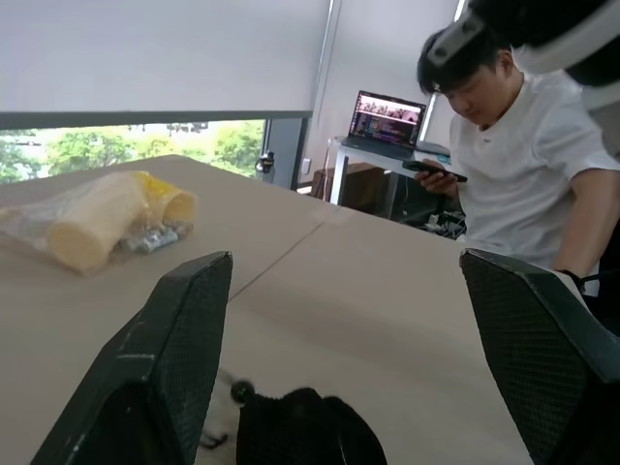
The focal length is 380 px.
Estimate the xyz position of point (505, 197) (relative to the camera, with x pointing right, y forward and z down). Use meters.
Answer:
(0.468, 0.922, -0.087)

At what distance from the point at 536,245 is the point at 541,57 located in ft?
2.851

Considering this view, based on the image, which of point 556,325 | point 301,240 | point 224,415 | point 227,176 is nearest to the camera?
point 556,325

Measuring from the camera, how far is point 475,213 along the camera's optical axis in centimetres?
95.4

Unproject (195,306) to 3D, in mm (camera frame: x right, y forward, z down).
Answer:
(-22, 74, 14)

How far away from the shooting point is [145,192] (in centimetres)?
43.5

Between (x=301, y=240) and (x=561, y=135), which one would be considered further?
(x=561, y=135)

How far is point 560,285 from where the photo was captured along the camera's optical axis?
7.3 centimetres

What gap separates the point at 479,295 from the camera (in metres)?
0.094

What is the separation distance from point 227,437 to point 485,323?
195 millimetres

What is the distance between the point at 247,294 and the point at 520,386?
32.9 centimetres

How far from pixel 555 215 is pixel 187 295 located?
1019 mm

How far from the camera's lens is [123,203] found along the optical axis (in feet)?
1.307

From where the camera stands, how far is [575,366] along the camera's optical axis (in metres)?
0.060

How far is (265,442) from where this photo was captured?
219 mm

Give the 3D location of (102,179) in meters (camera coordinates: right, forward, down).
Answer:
(-0.226, 0.413, -0.058)

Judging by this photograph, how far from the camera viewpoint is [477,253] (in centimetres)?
9.8

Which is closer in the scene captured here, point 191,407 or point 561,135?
point 191,407

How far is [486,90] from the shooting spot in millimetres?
876

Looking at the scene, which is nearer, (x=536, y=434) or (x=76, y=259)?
(x=536, y=434)

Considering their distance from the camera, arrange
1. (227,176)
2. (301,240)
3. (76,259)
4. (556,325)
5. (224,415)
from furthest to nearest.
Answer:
(227,176), (301,240), (76,259), (224,415), (556,325)

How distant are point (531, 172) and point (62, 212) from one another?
0.929 m
